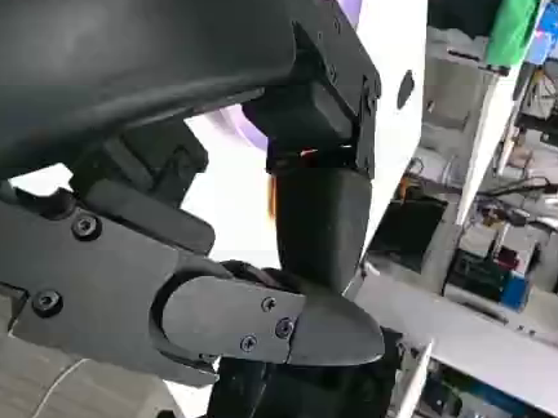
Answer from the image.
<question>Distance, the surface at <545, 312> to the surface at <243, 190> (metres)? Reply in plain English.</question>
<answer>Taking depth into account, the surface at <545, 312> and the surface at <243, 190> are 5.198 m apart.</answer>
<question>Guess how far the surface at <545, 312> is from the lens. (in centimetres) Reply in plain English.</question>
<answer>The surface at <545, 312> is at a depth of 477.6 cm.</answer>
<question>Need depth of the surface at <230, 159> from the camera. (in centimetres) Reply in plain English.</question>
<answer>The z-distance from the camera to the surface at <230, 159> is 36.4 cm.</answer>
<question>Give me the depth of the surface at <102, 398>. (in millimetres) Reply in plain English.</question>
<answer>In this image, the depth of the surface at <102, 398> is roughly 1550 mm.</answer>
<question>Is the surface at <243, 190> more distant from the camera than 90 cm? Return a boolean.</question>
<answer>false</answer>
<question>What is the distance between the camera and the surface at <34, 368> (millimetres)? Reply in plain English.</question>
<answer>The camera sees the surface at <34, 368> at a depth of 1263 mm.</answer>
